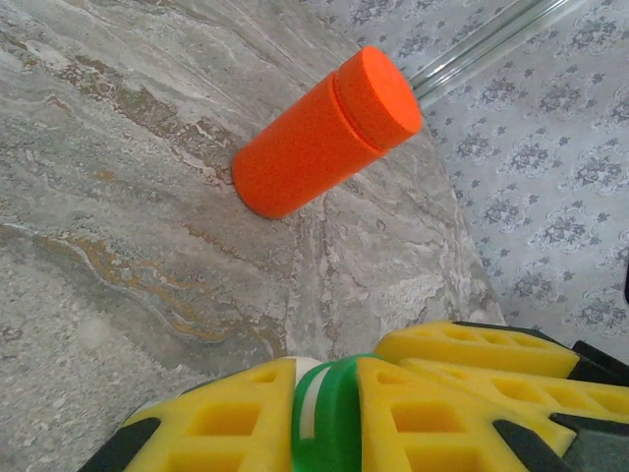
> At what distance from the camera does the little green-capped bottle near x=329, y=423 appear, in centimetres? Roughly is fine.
~8 cm
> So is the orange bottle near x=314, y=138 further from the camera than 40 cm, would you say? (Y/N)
N
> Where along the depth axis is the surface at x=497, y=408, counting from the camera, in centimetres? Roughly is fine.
~7 cm
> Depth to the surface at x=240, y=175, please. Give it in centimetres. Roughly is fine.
~24 cm
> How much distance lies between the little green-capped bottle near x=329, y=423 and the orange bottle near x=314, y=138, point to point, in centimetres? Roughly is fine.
~15 cm
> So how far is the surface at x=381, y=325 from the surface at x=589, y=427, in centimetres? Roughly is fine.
~23 cm
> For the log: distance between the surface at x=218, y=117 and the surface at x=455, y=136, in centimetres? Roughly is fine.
~48 cm
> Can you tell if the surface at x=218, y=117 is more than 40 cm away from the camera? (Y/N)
N
